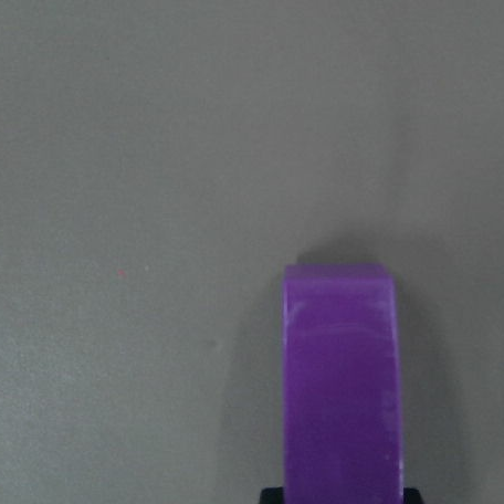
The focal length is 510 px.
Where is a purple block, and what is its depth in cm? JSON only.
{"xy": [342, 363], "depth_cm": 12.9}
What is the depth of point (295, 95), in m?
0.158
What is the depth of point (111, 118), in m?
0.162
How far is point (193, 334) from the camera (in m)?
0.172
